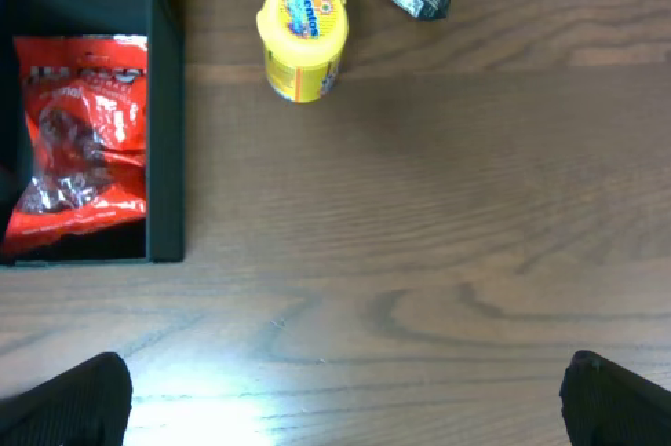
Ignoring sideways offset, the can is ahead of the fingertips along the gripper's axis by 0.24 meters.
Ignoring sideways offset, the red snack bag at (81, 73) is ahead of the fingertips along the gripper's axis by 0.25 meters.
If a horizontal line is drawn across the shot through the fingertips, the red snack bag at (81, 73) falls above it.
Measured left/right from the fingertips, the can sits 0.03 meters to the left.
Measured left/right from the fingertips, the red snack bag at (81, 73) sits 0.18 meters to the left.
